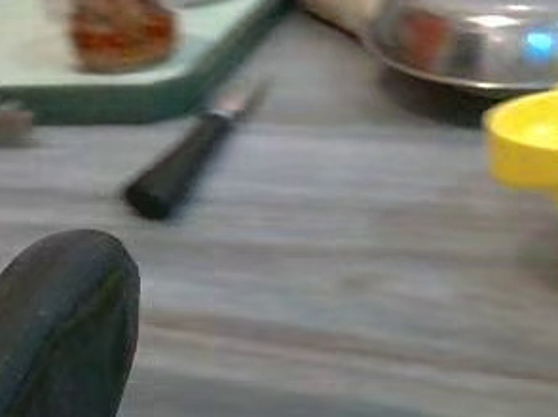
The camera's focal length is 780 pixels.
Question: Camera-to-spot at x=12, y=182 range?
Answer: approx. 38.3 centimetres

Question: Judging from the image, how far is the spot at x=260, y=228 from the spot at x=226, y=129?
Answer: approx. 10.0 centimetres

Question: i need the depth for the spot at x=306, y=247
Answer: approx. 29.6 centimetres

